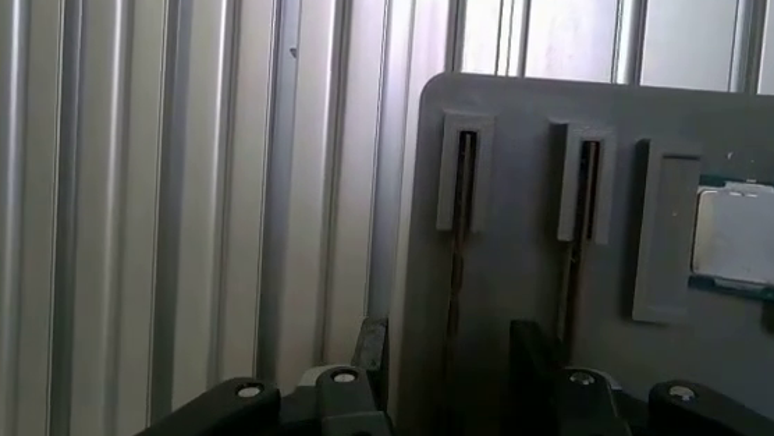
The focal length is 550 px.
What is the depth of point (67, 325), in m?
0.205
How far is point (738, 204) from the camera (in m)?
0.169
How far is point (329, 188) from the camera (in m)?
0.194
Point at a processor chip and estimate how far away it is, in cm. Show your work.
Pixel: (752, 243)
Edge pixels: (747, 295), (759, 183)
Apparent size = √((759 − 747)² + (295 − 183)²) = 113 px
Real size ≈ 3.6 cm
Distance from the camera = focal length × real size ÷ apparent size = 550 × 3.6 ÷ 113 = 17.5 cm
